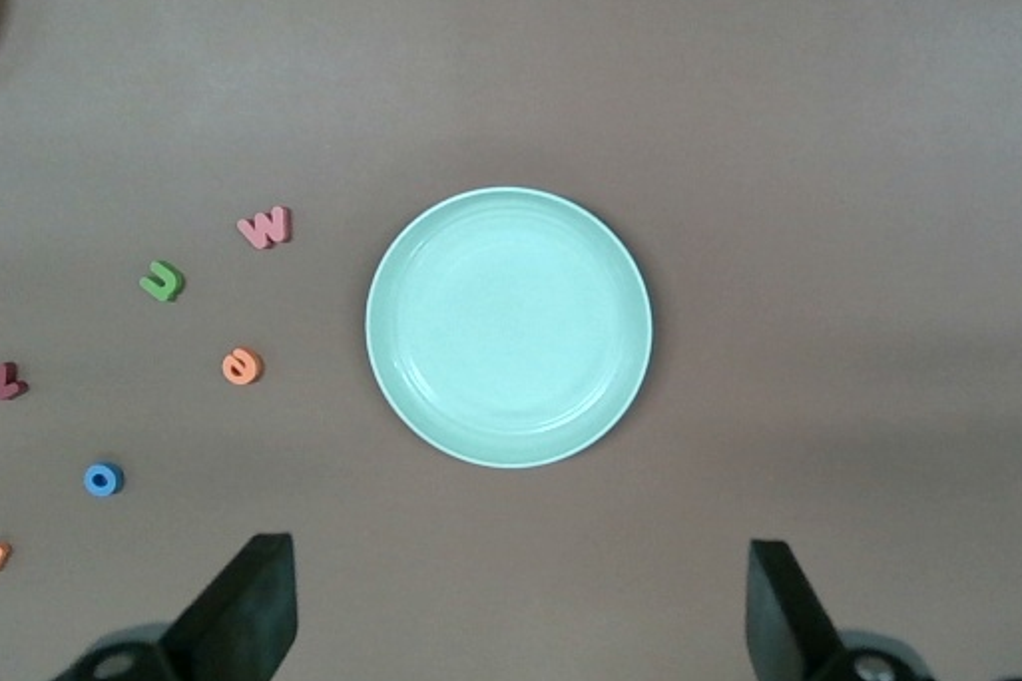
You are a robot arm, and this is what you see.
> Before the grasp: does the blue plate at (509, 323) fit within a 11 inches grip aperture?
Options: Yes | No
Yes
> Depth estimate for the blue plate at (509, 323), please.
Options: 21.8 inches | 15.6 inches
21.8 inches
